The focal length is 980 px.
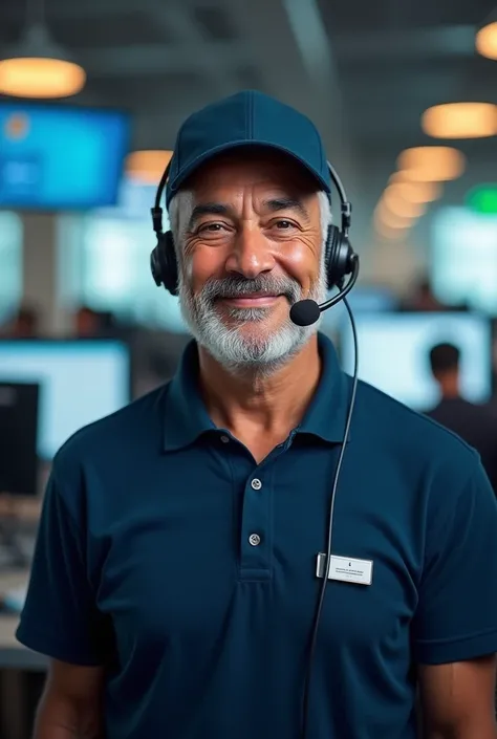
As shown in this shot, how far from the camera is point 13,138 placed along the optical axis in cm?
459

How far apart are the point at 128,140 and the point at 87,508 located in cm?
368

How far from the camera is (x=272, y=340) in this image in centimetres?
126

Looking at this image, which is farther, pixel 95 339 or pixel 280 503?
pixel 95 339

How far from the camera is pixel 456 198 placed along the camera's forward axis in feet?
53.3

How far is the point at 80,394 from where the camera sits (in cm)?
299

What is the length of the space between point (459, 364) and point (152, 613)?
276cm

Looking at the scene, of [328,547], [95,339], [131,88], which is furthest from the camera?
[131,88]

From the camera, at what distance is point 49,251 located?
33.1 ft

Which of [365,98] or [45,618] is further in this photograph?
[365,98]

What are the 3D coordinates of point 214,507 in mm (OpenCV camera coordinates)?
(-43, 174, 1236)

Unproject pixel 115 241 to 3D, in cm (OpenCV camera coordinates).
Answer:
(-186, -179, 1381)

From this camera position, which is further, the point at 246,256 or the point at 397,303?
the point at 397,303

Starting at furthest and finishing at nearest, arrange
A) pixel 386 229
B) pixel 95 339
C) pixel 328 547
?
pixel 386 229 > pixel 95 339 > pixel 328 547

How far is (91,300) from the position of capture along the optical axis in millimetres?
13000

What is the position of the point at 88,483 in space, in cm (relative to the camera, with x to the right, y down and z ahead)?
(-21, 15, 129)

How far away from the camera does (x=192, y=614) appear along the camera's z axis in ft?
3.92

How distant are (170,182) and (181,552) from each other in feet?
1.61

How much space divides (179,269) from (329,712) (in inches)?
24.2

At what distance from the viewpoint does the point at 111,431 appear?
1.34 m

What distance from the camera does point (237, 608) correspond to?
118 cm

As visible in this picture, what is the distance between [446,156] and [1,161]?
5734 millimetres

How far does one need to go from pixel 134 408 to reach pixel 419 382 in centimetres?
297
